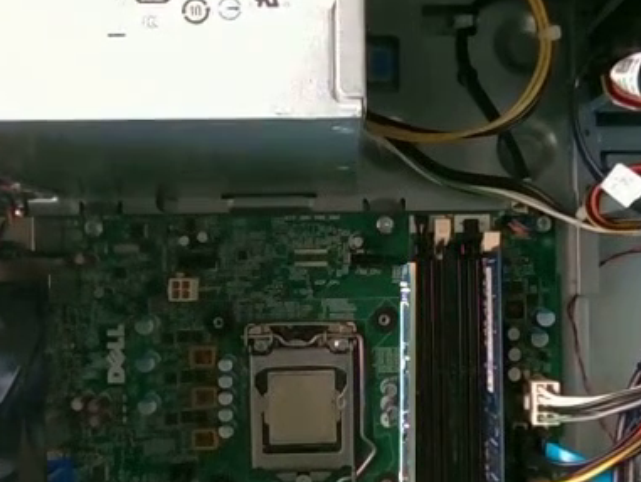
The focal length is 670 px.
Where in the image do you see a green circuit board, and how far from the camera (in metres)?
(169, 369), 0.305 metres

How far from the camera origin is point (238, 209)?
310 millimetres

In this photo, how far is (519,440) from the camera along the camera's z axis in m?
0.287

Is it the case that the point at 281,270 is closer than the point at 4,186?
No

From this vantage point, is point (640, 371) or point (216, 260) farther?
point (216, 260)

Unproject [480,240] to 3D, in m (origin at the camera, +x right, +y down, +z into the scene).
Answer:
(0.070, 0.000, 0.288)

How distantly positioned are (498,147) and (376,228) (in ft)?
0.236

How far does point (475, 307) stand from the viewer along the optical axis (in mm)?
295

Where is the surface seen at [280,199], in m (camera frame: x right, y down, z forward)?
(-0.018, -0.019, 0.310)

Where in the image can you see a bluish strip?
[492, 388]

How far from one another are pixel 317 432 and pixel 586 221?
0.500 ft

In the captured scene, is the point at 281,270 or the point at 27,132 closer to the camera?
the point at 27,132

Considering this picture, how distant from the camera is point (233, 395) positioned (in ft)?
0.989

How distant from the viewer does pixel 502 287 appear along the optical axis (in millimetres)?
300

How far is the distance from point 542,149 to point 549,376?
0.354 feet

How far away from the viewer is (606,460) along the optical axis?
24.7 centimetres

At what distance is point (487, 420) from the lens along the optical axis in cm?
28.4

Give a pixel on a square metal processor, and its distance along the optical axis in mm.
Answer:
(298, 417), 296 mm

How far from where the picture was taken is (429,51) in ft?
1.053

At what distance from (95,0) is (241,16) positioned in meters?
0.036
